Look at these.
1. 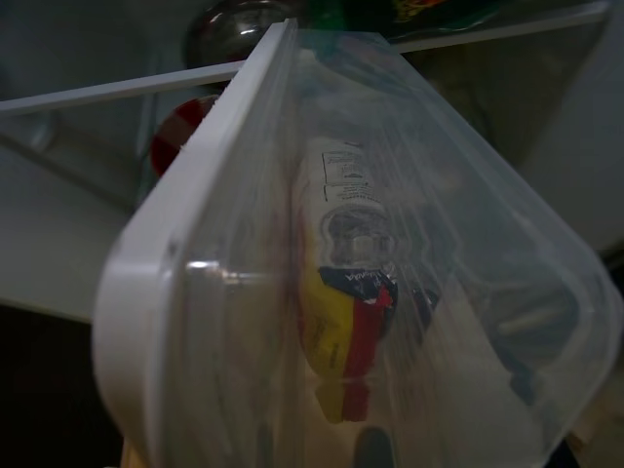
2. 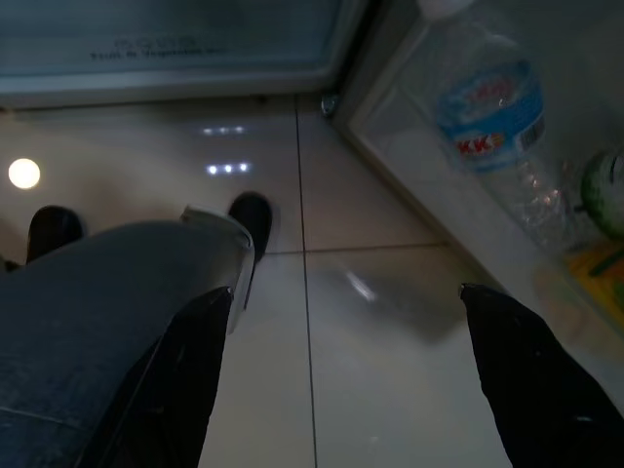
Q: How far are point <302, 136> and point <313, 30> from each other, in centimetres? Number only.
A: 18.3
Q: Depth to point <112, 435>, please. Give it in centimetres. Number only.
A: 6.3
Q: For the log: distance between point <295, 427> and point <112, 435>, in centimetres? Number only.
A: 62.0
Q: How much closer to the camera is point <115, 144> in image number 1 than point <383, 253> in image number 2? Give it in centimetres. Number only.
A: 16.4
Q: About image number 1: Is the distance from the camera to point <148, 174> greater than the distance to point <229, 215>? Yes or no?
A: yes
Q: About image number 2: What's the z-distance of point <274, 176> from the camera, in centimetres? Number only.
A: 62.9
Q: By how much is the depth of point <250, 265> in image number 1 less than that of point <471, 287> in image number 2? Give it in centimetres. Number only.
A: 3.8
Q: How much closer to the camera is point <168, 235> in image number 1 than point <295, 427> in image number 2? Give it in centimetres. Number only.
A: 56.8
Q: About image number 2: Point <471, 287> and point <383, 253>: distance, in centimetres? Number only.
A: 53.3
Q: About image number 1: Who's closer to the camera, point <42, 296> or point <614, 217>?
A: point <614, 217>
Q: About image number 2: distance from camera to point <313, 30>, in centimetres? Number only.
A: 47.1
